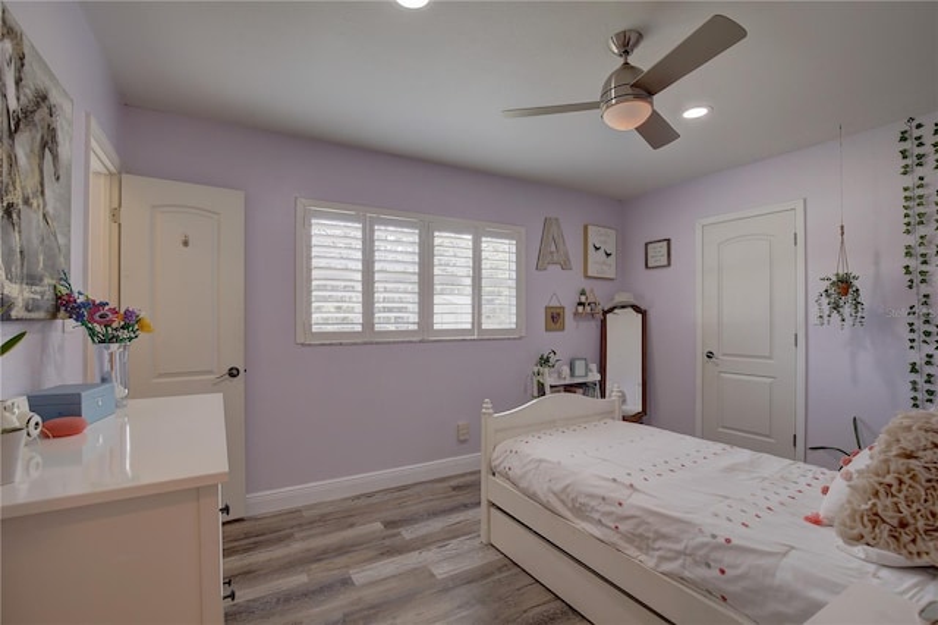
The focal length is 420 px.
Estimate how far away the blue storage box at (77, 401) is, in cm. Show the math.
Edge pixels: (29, 406), (117, 402)
Real span ≈ 24.6 cm
Span in the image = sqrt((117 - 29)^2 + (406 - 402)^2) = 88 px
Depth = focal length * real span / span in the image = 420 * 24.6 / 88 = 117.4 cm
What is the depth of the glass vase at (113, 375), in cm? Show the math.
Edge pixels: (118, 343), (118, 406)
Real span ≈ 23.5 cm
Span in the image = 406 - 343 = 63 px
Depth = focal length * real span / span in the image = 420 * 23.5 / 63 = 156.7 cm
